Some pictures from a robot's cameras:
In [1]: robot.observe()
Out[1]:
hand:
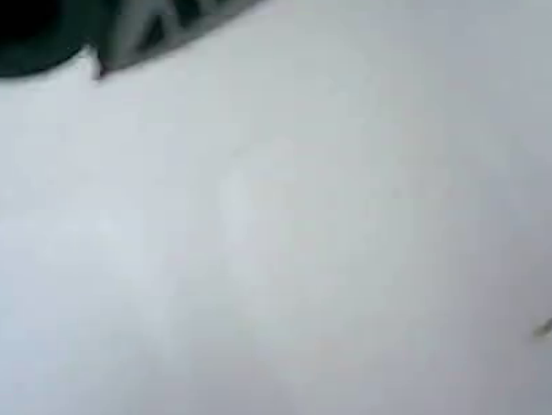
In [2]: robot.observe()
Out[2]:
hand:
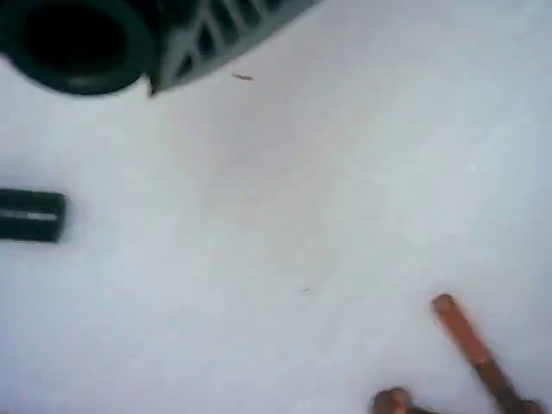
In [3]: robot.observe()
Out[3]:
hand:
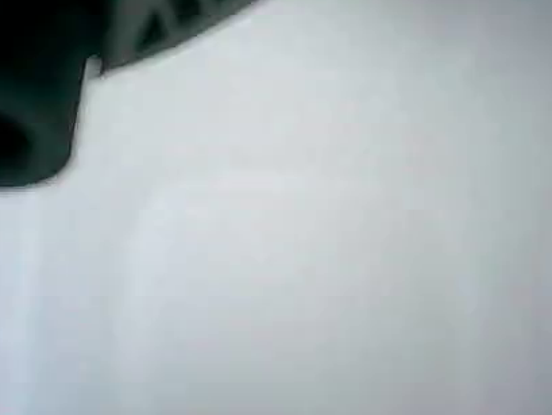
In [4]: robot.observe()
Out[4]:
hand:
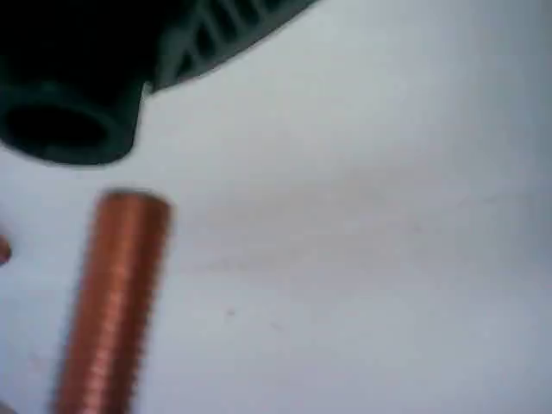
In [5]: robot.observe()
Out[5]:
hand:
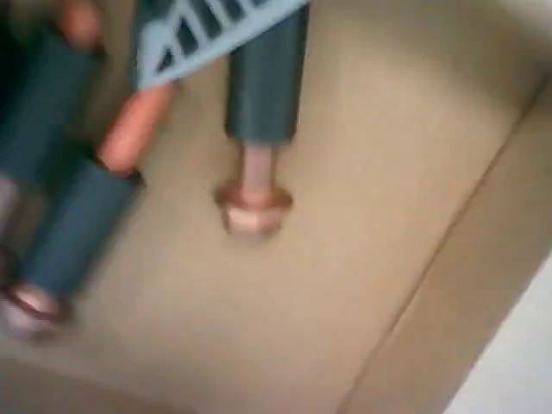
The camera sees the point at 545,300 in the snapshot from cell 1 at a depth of 0.21 meters.
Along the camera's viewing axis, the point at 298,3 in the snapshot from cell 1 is 0.20 meters out.
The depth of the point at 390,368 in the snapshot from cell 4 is 0.24 meters.
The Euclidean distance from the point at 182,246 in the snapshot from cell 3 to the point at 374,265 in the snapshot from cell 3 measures 0.07 meters.
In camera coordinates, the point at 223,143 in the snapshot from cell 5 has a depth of 0.17 meters.
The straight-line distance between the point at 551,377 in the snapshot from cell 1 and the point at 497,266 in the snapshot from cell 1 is 0.05 meters.
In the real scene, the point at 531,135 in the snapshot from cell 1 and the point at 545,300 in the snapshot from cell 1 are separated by 0.06 meters, point to point.
